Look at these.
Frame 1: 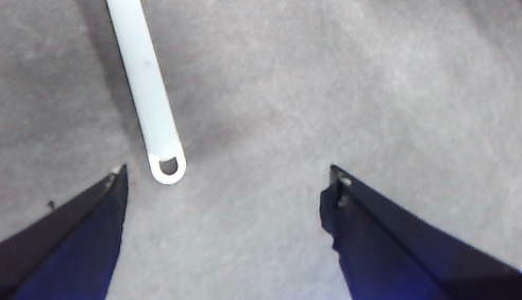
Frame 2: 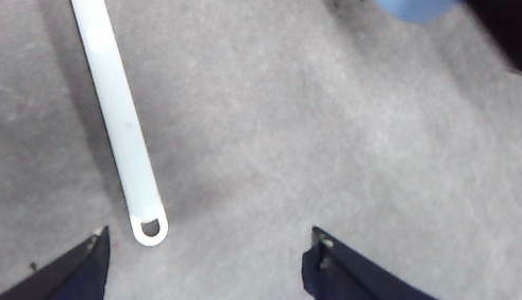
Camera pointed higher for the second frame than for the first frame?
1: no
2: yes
2: yes
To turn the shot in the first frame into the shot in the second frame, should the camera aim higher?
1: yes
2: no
1: yes
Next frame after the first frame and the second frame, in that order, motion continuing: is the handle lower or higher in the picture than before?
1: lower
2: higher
1: lower
